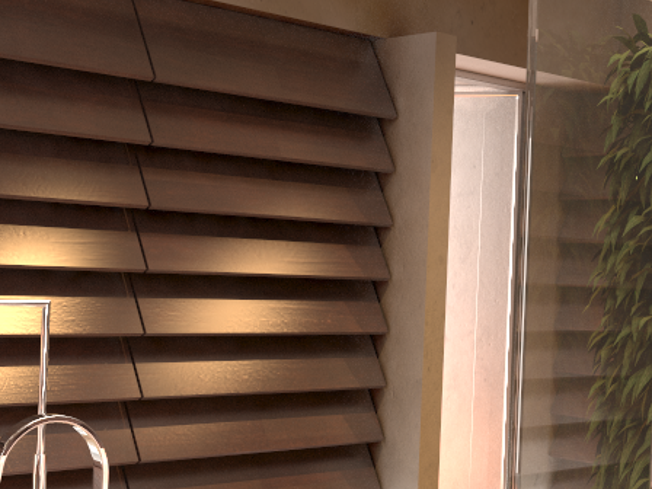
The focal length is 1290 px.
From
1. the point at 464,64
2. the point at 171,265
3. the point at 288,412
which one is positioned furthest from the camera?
the point at 464,64

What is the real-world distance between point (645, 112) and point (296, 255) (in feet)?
6.86

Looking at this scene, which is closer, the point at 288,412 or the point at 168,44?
the point at 168,44

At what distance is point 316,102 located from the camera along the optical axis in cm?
433

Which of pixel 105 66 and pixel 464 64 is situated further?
pixel 464 64

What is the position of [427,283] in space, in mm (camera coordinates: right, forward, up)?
(347, 4425, -132)

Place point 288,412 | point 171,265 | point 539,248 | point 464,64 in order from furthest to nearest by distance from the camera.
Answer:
point 464,64 > point 288,412 > point 171,265 > point 539,248

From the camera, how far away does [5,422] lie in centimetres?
372

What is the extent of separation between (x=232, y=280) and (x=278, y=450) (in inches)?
22.7

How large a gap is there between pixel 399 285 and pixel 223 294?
2.22 feet

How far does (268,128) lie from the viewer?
4.27 m

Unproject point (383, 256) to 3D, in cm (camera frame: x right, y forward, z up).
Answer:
(21, 460, -4)

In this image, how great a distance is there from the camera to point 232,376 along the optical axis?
416cm

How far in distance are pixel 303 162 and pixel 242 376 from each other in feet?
2.40

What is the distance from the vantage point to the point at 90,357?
388cm

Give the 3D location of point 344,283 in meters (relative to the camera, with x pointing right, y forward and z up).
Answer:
(0.07, 4.54, -0.14)

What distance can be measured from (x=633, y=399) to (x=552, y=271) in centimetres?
32

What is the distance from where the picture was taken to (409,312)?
4480mm

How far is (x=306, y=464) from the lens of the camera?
4.40m

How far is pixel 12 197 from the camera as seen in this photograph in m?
3.66

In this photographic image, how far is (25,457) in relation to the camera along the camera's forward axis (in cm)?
370

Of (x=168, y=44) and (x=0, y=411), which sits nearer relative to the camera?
(x=0, y=411)

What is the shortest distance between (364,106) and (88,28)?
1.02m
